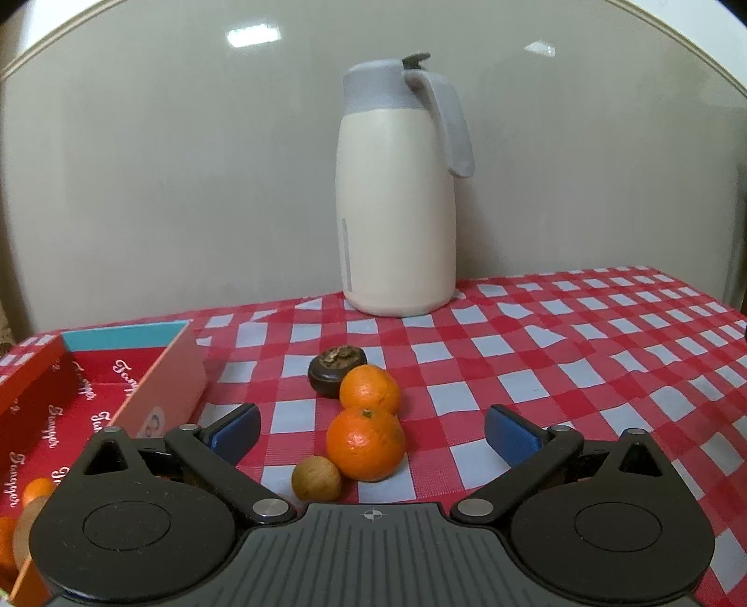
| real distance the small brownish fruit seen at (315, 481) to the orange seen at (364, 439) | 3 cm. |
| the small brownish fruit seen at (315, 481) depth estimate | 15 cm. |
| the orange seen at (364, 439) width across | 4 cm. |
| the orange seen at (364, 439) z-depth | 16 cm. |
